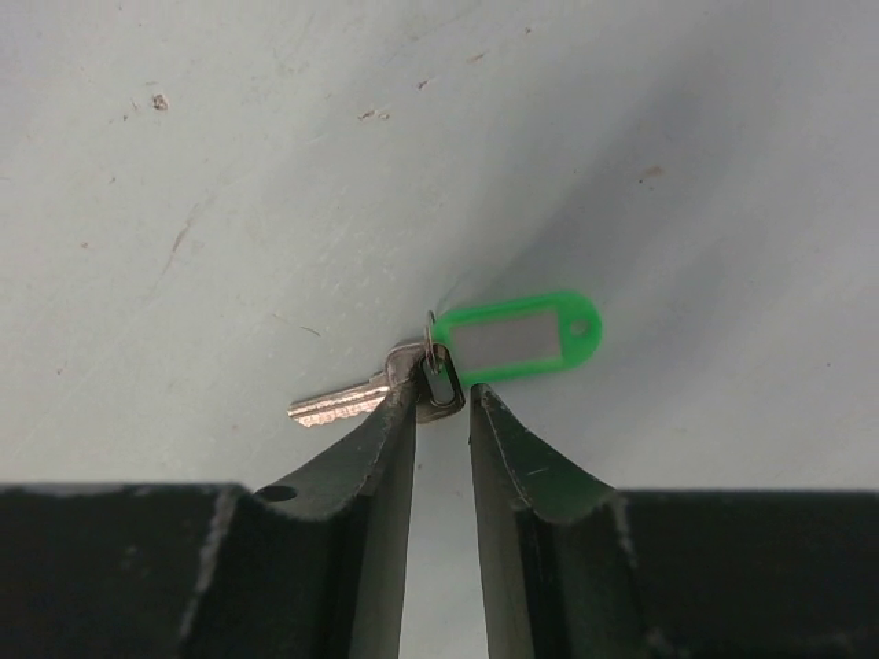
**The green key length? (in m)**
0.044 m

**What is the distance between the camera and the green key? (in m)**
0.152 m

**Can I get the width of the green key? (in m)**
0.022 m

